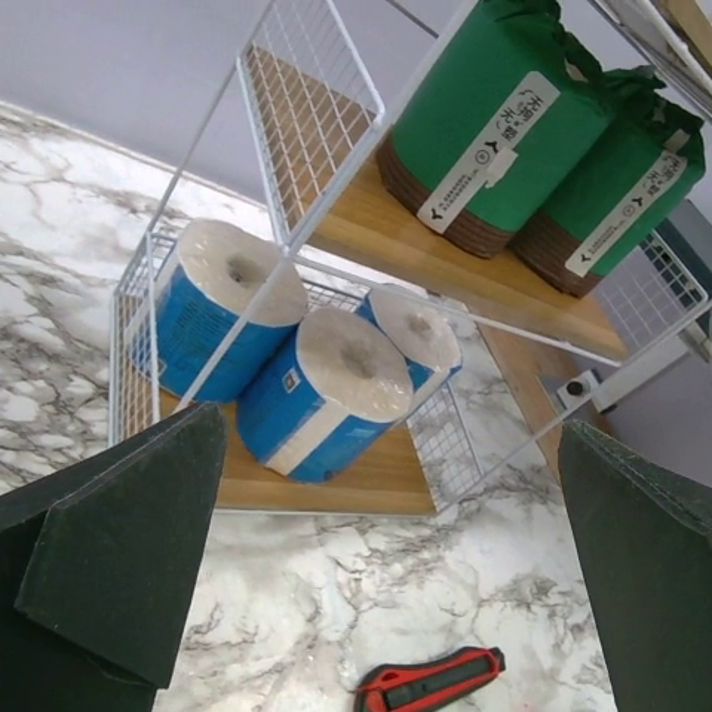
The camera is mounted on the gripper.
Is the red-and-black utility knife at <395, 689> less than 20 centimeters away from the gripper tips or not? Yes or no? No
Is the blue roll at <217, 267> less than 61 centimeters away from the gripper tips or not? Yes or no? Yes
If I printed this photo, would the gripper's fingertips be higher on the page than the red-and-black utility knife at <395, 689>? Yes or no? Yes
